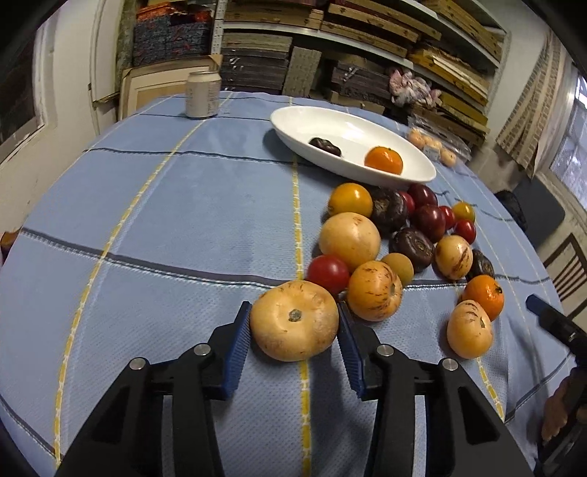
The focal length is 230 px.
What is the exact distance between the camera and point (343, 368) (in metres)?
0.120

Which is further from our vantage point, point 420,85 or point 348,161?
point 420,85

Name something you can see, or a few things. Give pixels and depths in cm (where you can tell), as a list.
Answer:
- tan pepino melon (294, 324): 9.9 cm
- blue checked tablecloth (165, 220): 16.7 cm
- dark fruit (324, 145)
- white oval dish (352, 145): 34.0 cm

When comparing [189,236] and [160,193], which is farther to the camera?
[160,193]

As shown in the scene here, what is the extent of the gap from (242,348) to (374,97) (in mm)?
1495

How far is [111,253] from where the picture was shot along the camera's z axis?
133mm

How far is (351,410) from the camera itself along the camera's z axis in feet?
0.337

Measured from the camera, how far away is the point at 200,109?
0.317 meters

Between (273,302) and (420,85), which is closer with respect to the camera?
(273,302)

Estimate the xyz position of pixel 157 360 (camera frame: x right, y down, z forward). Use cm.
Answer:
(-7.8, 6.3, 10.0)

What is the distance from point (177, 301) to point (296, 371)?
8.4 centimetres

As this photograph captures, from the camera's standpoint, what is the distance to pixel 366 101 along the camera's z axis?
1.118 metres

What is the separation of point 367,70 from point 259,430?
60.23 inches

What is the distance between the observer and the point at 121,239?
144 mm

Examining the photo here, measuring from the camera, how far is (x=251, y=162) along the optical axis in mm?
246

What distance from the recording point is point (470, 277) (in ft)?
0.615

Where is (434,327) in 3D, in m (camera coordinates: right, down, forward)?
(0.112, 0.062, 0.148)

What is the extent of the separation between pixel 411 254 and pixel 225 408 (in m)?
0.175
